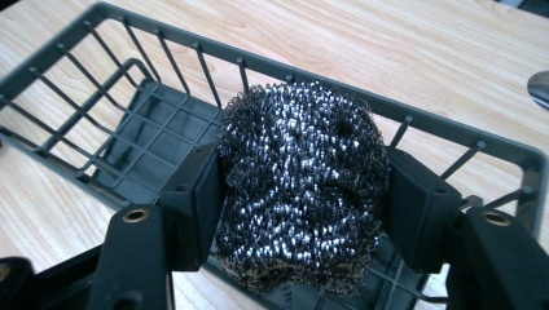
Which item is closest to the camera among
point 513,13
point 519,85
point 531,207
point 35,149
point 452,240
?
point 452,240

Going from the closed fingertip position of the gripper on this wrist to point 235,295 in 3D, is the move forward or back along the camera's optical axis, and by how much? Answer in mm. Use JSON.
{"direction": "forward", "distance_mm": 66}

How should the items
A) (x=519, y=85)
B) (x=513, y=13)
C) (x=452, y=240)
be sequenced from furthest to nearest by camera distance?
(x=513, y=13) → (x=519, y=85) → (x=452, y=240)

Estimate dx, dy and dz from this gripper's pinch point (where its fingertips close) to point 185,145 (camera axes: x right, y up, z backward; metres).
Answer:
(-0.070, 0.013, -0.084)

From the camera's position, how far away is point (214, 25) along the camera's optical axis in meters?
0.303

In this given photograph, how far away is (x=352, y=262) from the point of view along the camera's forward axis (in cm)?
6.8

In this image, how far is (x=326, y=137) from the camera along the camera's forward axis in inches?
2.81

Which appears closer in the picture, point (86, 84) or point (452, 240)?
point (452, 240)

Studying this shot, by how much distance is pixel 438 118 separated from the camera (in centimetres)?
10.9

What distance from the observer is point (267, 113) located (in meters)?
0.077

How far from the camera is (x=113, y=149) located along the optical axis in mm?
207

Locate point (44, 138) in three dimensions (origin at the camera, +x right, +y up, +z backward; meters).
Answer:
(-0.207, 0.014, -0.252)

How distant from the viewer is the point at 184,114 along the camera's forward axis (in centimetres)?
20.2

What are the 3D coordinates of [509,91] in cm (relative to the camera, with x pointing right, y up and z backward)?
(19.8, 5.4, -23.4)

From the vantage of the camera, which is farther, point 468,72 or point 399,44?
point 399,44

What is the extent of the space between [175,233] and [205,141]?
0.129m

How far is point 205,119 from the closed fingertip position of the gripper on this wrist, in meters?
0.106

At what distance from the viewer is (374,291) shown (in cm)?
14.9

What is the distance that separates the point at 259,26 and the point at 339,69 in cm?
10.1

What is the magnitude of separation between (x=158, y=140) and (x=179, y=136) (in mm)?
22

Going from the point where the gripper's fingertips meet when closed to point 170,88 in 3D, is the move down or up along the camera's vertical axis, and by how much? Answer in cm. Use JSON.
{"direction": "up", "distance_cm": 5.7}

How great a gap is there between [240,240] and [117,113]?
9.47 inches

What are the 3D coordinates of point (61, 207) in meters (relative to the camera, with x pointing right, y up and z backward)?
(-0.166, -0.041, -0.218)

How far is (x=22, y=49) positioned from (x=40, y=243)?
0.234 m

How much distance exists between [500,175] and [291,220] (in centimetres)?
20.8

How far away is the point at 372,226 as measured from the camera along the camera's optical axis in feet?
0.237

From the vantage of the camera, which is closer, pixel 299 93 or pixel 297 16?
pixel 299 93
